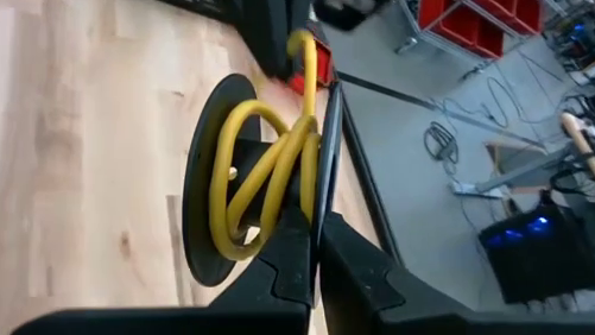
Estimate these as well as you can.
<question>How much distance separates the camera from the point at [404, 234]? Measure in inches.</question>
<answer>~81.4 in</answer>
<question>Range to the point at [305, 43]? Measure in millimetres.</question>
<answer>~197 mm</answer>
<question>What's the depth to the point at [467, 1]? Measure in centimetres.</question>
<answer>~279.8 cm</answer>
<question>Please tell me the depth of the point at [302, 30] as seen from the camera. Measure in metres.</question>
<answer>~0.197 m</answer>
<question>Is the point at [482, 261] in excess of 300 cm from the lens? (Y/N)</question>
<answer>N</answer>
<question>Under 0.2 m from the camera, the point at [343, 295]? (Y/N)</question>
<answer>Y</answer>
